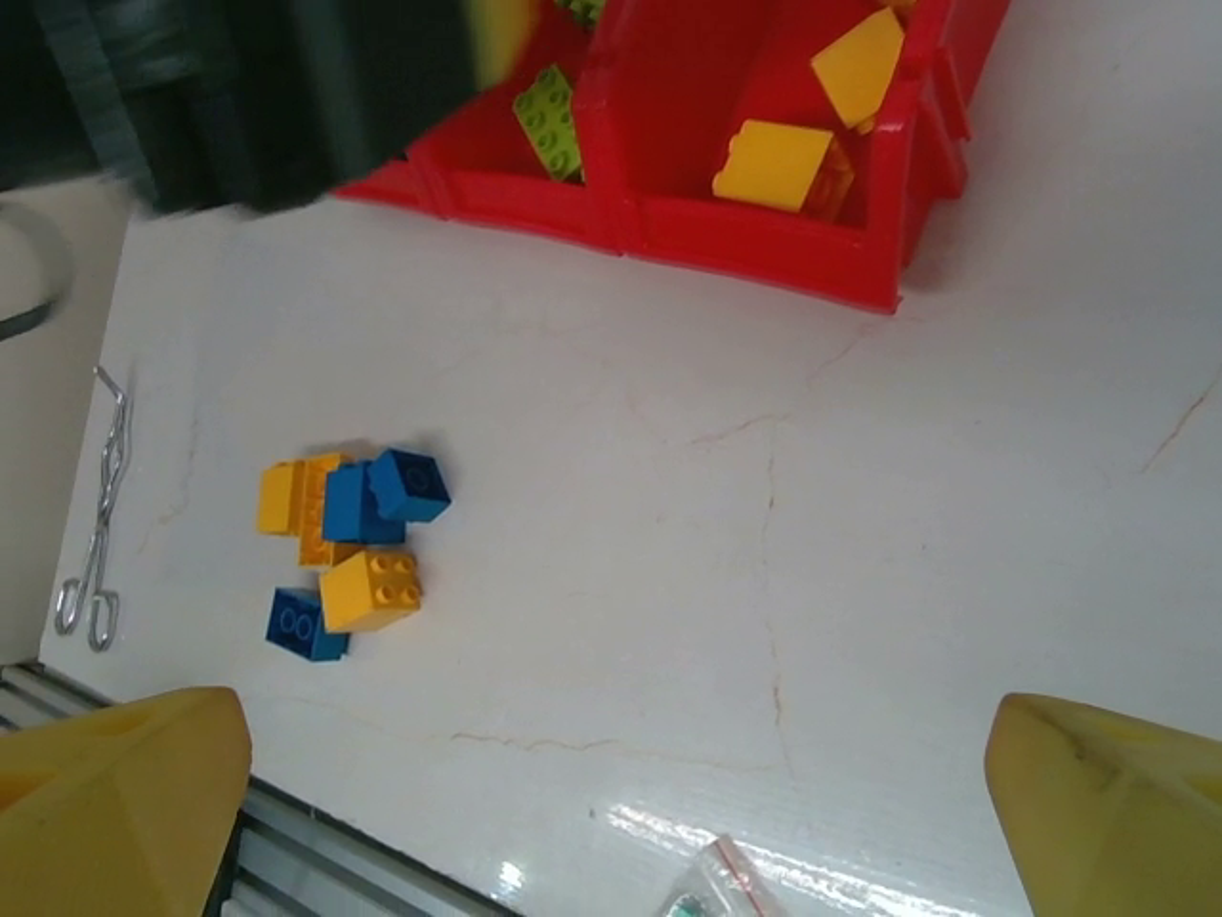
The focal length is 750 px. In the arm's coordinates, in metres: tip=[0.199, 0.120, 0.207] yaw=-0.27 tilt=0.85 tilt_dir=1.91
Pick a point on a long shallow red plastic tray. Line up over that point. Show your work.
Long shallow red plastic tray: at (673, 75)
Spot straight below the gripper: (931, 656)
Offset right in the image ≈ -0.070 m
Offset up in the image ≈ 0.221 m
Image right, in the arm's axes = (cos(yaw), sin(yaw)) = (cos(-0.27), sin(-0.27)) = (0.964, -0.267)
Image up, in the arm's axes = (-sin(yaw), cos(yaw)) = (0.267, 0.964)
Move = offset right · image right + offset up · image up = -0.070 · (0.964, -0.267) + 0.221 · (0.267, 0.964) = (-0.008, 0.232) m
New position = tip + move = (0.199, 0.120) + (-0.008, 0.232) = (0.191, 0.352) m
Length of the move = √((-0.008)² + 0.232²) = 0.232 m
Lined up to begin with (within 0.02 m)? 0.232 ≥ 0.02, so no
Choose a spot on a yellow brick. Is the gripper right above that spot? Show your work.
Yellow brick: at (371, 591)
Spot straight below the gripper: (931, 656)
Offset right in the image ≈ -0.257 m
Offset up in the image ≈ 0.022 m
Image right, in the arm's axes = (cos(yaw), sin(yaw)) = (cos(-0.27), sin(-0.27)) = (0.964, -0.267)
Image up, in the arm's axes = (-sin(yaw), cos(yaw)) = (0.267, 0.964)
Move = offset right · image right + offset up · image up = -0.257 · (0.964, -0.267) + 0.022 · (0.267, 0.964) = (-0.242, 0.090) m
New position = tip + move = (0.199, 0.120) + (-0.242, 0.090) = (-0.043, 0.210) m
Length of the move = √((-0.242)² + 0.090²) = 0.258 m
Lined up (within 0.02 m)? 0.258 ≥ 0.02, so no
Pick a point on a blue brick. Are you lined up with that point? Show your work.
Blue brick: at (294, 625)
Spot straight below the gripper: (931, 656)
Offset right in the image ≈ -0.332 m
Offset up in the image ≈ 0.004 m
Image right, in the arm's axes = (cos(yaw), sin(yaw)) = (cos(-0.27), sin(-0.27)) = (0.964, -0.267)
Image up, in the arm's axes = (-sin(yaw), cos(yaw)) = (0.267, 0.964)
Move = offset right · image right + offset up · image up = -0.332 · (0.964, -0.267) + 0.004 · (0.267, 0.964) = (-0.319, 0.093) m
New position = tip + move = (0.199, 0.120) + (-0.319, 0.093) = (-0.120, 0.213) m
Length of the move = √((-0.319)² + 0.093²) = 0.332 m
Lined up (within 0.02 m)? 0.332 ≥ 0.02, so no
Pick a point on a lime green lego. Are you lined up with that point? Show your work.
Lime green lego: at (545, 106)
Spot straight below the gripper: (931, 656)
Offset right in the image ≈ -0.157 m
Offset up in the image ≈ 0.261 m
Image right, in the arm's axes = (cos(yaw), sin(yaw)) = (cos(-0.27), sin(-0.27)) = (0.964, -0.267)
Image up, in the arm's axes = (-sin(yaw), cos(yaw)) = (0.267, 0.964)
Move = offset right · image right + offset up · image up = -0.157 · (0.964, -0.267) + 0.261 · (0.267, 0.964) = (-0.082, 0.294) m
New position = tip + move = (0.199, 0.120) + (-0.082, 0.294) = (0.117, 0.414) m
Length of the move = √((-0.082)² + 0.294²) = 0.305 m
Lined up (within 0.02 m)? 0.305 ≥ 0.02, so no
